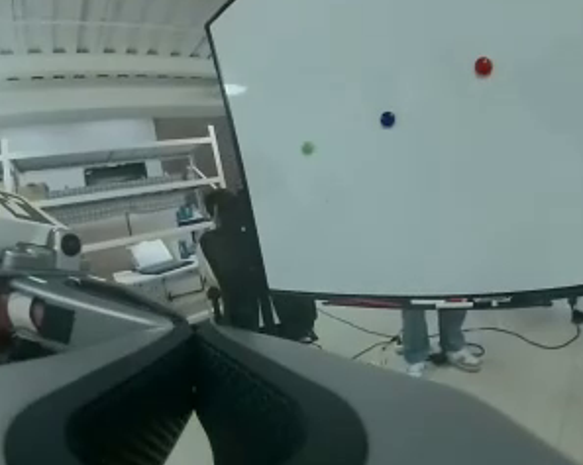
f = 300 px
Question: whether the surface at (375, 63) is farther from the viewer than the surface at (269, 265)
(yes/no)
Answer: no

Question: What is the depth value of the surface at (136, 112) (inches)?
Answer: 104.6

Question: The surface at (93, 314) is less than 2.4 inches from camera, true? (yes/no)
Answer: no

